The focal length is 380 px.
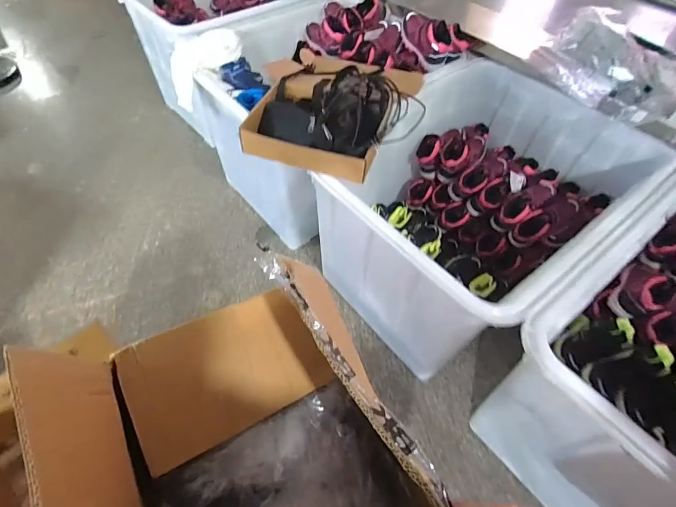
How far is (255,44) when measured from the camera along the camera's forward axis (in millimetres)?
1657

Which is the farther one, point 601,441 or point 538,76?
point 538,76

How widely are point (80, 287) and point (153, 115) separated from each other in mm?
1269

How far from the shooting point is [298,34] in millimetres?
1645

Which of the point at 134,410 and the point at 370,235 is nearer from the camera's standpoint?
the point at 134,410

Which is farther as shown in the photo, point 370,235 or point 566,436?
point 370,235

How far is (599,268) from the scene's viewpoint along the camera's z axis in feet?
3.157

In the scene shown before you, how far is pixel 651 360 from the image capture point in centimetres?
102.0

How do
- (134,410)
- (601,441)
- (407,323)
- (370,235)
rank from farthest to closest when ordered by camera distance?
(407,323)
(370,235)
(601,441)
(134,410)

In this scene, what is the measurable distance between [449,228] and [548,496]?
867 mm

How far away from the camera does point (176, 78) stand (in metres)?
1.393

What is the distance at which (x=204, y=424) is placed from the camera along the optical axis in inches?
18.42

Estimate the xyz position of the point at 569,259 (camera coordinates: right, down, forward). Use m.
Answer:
(0.536, 0.015, 0.915)

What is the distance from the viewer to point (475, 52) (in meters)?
1.485

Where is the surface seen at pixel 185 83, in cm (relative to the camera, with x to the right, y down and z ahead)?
(-57.2, -63.5, 139.2)

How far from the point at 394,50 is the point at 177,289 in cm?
129.9

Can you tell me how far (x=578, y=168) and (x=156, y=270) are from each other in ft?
5.630

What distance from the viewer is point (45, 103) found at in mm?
2207

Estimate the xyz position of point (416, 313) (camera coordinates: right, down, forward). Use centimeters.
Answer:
(22.8, 17.7, 113.3)

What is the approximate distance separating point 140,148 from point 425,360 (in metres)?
1.777

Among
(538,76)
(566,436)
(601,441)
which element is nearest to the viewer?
(601,441)

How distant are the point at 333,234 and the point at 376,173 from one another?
336mm

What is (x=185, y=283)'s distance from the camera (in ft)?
4.960
